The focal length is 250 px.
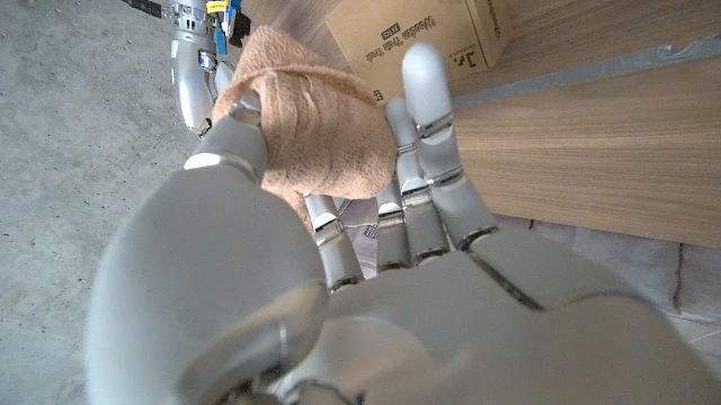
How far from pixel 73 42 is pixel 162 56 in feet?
0.543

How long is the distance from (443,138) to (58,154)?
0.889 meters

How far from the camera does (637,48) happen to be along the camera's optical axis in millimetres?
248

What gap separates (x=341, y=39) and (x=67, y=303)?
0.874 meters

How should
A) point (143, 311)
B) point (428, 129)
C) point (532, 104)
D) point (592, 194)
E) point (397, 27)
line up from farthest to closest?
point (592, 194) → point (532, 104) → point (397, 27) → point (428, 129) → point (143, 311)

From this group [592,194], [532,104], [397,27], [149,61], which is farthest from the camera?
[149,61]

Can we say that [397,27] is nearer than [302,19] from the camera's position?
Yes

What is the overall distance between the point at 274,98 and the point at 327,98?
21 millimetres

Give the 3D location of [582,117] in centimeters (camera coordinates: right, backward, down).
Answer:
(28.9, -31.8, -10.7)

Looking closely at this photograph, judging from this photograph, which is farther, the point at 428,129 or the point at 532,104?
the point at 532,104

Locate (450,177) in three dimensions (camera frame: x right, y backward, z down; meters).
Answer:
(0.038, -0.100, -0.012)

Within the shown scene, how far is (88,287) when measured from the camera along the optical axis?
0.651m

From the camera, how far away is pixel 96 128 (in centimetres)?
62.2

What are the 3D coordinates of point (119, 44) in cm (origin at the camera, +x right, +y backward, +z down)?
(-59.1, -63.0, -38.0)

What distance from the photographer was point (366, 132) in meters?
0.109

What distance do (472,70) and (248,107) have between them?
0.291m

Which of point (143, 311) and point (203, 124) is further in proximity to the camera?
point (203, 124)

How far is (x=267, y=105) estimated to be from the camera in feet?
0.285

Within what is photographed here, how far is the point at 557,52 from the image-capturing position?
11.32 inches

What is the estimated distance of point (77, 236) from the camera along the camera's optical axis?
62.6 centimetres

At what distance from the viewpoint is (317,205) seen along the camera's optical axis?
0.464 ft

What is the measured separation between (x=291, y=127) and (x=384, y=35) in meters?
0.305

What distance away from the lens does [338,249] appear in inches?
5.18
